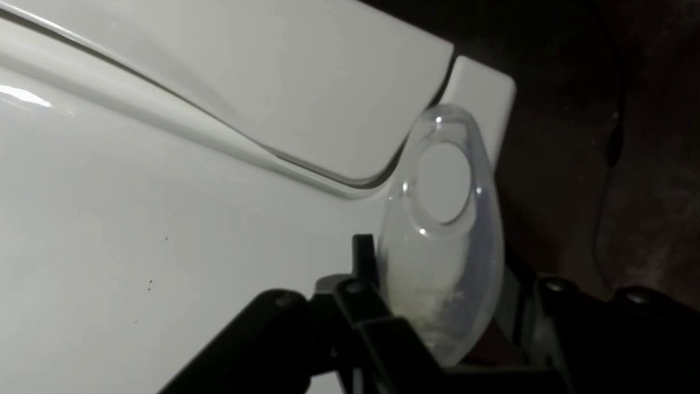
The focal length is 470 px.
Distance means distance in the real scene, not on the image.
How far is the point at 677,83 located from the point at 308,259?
4.362ft

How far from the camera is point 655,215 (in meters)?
1.309

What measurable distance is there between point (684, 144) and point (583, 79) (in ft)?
1.131

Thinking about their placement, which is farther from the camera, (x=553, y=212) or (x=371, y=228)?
(x=553, y=212)

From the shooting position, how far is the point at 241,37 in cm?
31.7

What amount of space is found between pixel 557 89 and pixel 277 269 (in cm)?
113.1

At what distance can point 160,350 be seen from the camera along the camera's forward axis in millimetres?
339

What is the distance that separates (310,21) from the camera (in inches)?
13.03

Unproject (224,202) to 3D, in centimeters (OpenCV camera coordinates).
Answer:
(-8.4, 0.4, 31.2)

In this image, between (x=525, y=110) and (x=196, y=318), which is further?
(x=525, y=110)

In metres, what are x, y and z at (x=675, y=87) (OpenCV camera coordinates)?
(0.858, -0.287, 1.252)

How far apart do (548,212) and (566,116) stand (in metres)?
0.261

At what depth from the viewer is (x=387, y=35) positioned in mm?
342

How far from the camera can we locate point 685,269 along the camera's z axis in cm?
133.8

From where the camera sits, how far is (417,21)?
1167 mm

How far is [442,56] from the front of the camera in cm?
34.9

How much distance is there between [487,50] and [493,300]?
115.5cm

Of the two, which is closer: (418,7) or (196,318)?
(196,318)

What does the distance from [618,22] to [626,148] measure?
32.7 centimetres

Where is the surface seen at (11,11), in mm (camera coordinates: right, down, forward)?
(-201, -110, 280)

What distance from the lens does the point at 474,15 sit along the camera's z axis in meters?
1.177
